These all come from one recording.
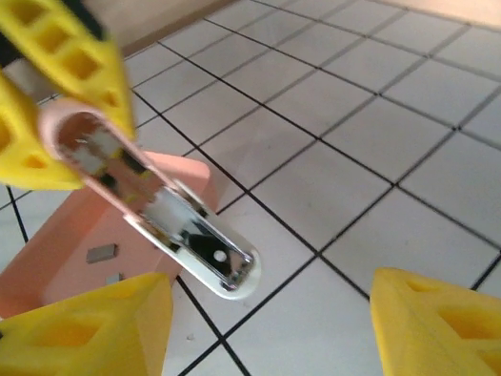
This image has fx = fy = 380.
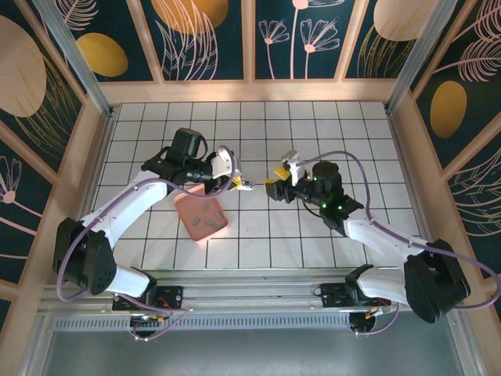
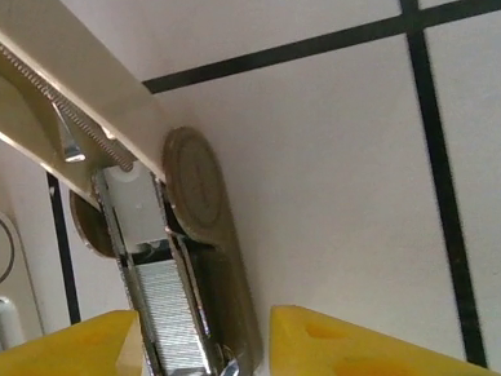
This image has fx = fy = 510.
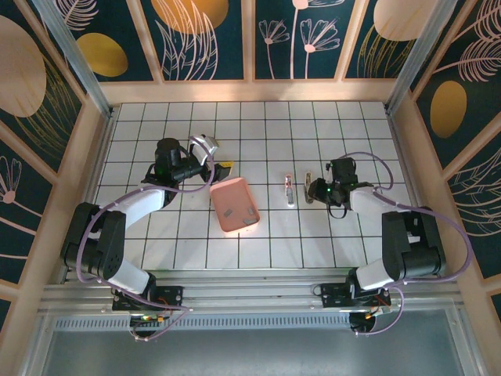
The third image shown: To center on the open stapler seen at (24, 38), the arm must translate left.
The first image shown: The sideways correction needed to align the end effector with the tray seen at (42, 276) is 0.198 m to the left.
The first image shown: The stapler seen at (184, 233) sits 0.081 m from the gripper's fingertips.
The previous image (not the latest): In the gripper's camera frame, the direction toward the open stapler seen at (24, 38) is up.
